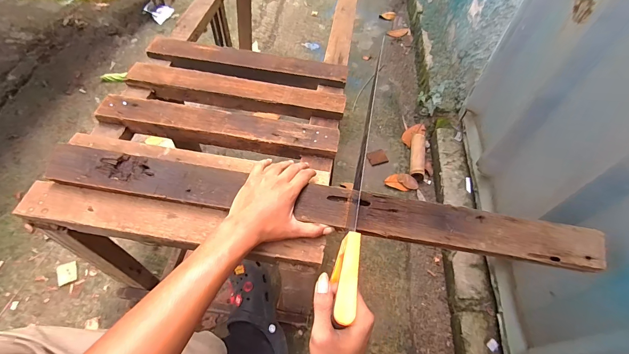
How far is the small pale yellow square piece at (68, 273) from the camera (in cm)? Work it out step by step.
Endpoints: (75, 261), (58, 286)
Physical span ~ 8.1 cm
Apparent span = sqrt((75 - 58)**2 + (286 - 261)**2) = 30 px
Focal length ~ 320 px
Distance = focal length * physical span / apparent span = 320 * 8.1 / 30 = 86.4 cm
